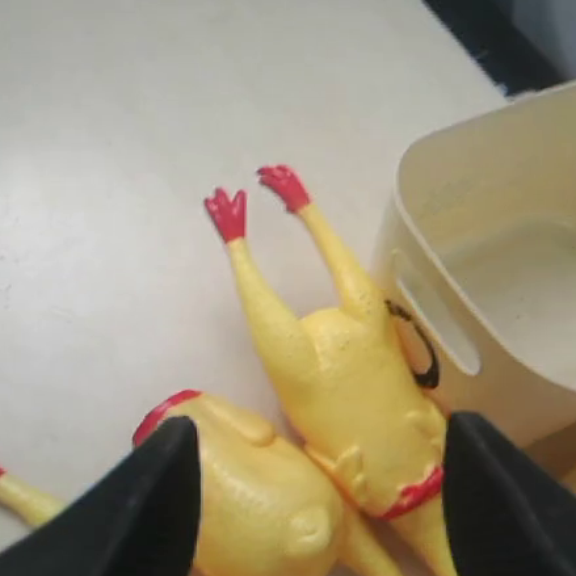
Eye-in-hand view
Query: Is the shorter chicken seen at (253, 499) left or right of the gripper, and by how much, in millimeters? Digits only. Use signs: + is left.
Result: +31
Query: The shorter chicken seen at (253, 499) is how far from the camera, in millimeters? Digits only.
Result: 315
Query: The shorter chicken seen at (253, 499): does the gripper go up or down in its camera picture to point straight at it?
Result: down
